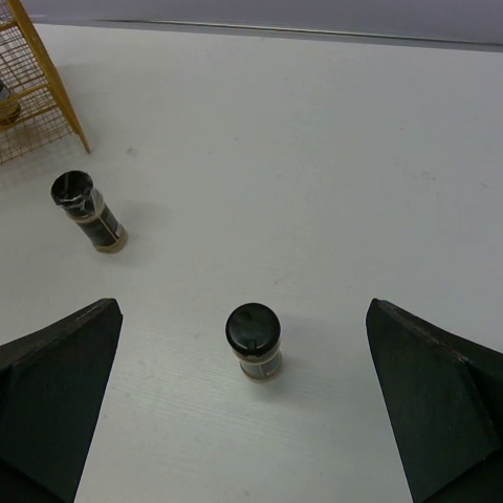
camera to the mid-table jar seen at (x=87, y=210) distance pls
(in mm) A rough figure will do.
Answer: 399 mm
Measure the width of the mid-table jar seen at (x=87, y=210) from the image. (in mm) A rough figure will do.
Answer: 36 mm
